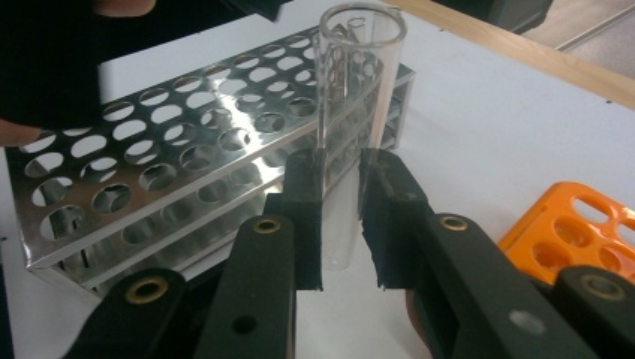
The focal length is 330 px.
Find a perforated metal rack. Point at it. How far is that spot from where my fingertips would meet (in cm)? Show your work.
Where the fingertips would meet: at (342, 204), depth ~ 11.2 cm
Perforated metal rack: at (140, 189), depth ~ 16.6 cm
Forward = object depth - fingertip depth = 16.6 - 11.2 = 5.4 cm
Right of the fingertips ~ -9.9 cm
Down from the fingertips ~ -0.4 cm
Straight-line distance = sqrt(forward**2 + right**2 + down**2) = sqrt(5.4**2 + (-9.9)**2 + (-0.4)**2) = 11.3 cm
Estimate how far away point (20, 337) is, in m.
0.189
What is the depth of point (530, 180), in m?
0.254
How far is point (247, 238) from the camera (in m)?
0.069
